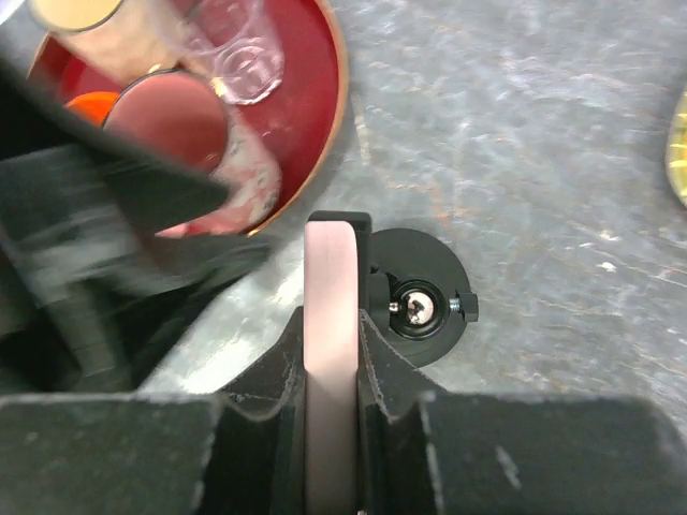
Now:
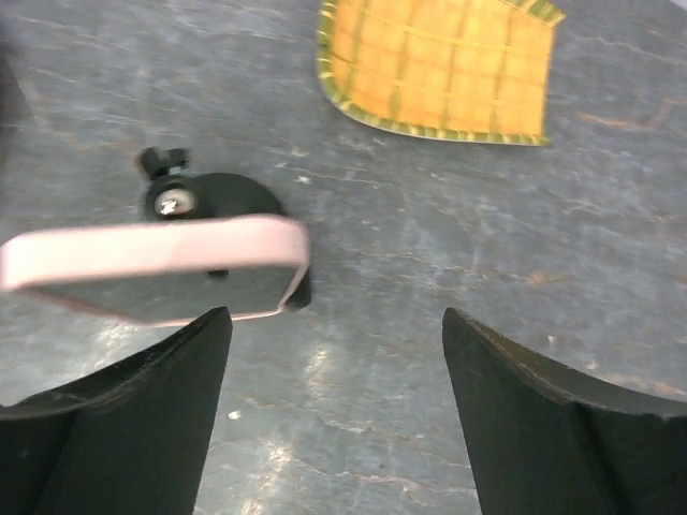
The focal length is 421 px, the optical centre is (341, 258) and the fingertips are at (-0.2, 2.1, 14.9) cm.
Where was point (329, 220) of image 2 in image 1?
[628, 317]
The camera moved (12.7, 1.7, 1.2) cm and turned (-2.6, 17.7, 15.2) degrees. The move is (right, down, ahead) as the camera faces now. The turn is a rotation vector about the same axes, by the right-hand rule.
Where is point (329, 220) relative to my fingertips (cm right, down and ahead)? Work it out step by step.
Match in image 1: (628, 317)
Lens distortion: small
Without the rotation = (628, 317) rotated by (2.6, -17.7, -15.2) degrees = (469, 240)
Disparity in x = 469 − 329 = 140 px
Pixels from centre = 469 − 341 = 128 px
Depth = (focal length × move right − pixels from centre × move ahead) / disparity = (421 × 12.7 − 128 × 1.2) / 140 = (5346.7 − 153.6) / 140 = 5193.1 / 140 = 37.1 cm
Right of the camera = (x − centre x) × depth / focal length = (329 − 341) × 37.1 / 421 = -1.1 cm
Down from the camera = (y − centre y) × depth / focal length = (220 − 258) × 37.1 / 421 = -3.3 cm
From the fingertips = (right, down, depth) − fingertips = (-1.1, -3.3, 37.1) − (-0.2, 2.1, 14.9) = (-0.9, -5.4, 22.2) cm
Between the fingers? no
